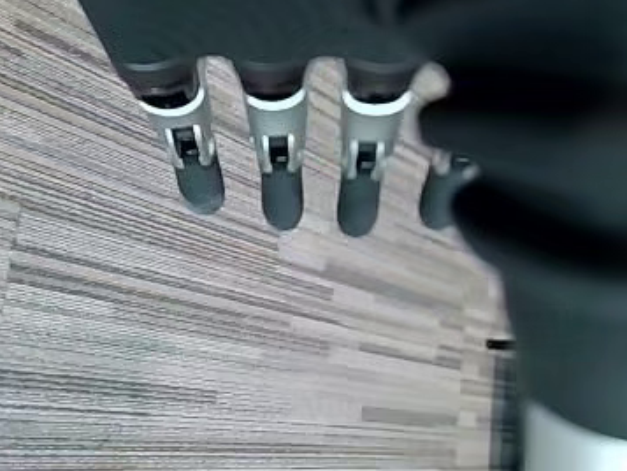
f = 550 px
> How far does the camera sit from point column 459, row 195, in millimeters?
Roughly 86 mm
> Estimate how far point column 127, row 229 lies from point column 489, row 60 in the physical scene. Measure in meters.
Roughly 0.668 m
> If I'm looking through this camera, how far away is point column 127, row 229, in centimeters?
Roughly 68.3 cm
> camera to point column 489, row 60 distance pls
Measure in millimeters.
Roughly 58 mm
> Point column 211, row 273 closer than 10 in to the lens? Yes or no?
No
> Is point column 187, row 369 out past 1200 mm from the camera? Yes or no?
No
